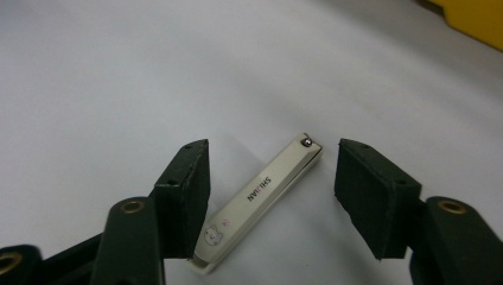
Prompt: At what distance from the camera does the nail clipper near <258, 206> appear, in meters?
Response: I'd say 0.096 meters.

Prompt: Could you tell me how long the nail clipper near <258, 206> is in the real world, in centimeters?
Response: Maybe 6.7 centimeters.

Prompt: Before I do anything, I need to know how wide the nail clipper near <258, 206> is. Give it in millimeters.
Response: Around 13 millimeters, I'd say.

